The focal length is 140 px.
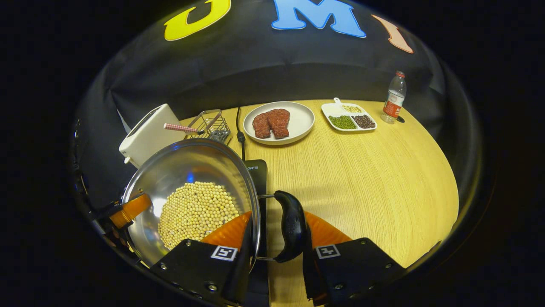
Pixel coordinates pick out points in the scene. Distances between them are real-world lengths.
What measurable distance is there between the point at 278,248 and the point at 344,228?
0.398 feet

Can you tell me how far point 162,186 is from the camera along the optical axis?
19.9 cm

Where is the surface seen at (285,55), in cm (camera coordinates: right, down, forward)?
(4.1, -37.9, 33.4)

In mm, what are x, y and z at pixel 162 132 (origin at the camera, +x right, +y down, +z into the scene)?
(-339, -83, 309)

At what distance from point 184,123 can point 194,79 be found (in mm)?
237

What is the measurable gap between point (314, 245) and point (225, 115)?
532 mm

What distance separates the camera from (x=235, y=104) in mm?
508

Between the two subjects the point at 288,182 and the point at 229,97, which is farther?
the point at 229,97

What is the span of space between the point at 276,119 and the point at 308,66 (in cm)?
25.5

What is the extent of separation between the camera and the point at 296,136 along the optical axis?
317mm

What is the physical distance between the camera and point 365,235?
165mm

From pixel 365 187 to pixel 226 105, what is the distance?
22.43 inches

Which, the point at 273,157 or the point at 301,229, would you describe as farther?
the point at 273,157

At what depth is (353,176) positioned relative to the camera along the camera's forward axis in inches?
9.96

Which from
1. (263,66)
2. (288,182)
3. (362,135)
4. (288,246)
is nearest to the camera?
(288,246)

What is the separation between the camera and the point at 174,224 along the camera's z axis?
0.156 metres

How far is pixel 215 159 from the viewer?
193mm

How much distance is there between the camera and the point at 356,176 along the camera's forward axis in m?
0.251

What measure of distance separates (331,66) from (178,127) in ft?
1.688

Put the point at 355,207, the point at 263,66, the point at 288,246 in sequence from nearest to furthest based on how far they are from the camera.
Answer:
the point at 288,246 → the point at 355,207 → the point at 263,66

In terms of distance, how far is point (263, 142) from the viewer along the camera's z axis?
1.106 feet

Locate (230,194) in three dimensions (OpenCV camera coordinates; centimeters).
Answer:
(-6.3, 6.3, 18.8)

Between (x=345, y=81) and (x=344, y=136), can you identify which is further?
(x=345, y=81)
